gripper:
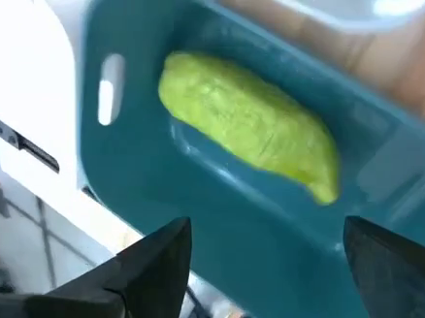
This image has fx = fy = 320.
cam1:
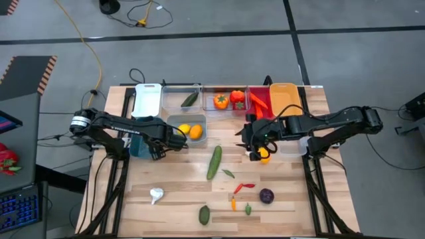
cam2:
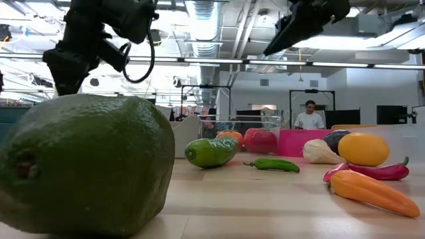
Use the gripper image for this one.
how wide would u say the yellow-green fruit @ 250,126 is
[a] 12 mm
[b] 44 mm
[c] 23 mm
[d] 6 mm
[b] 44 mm
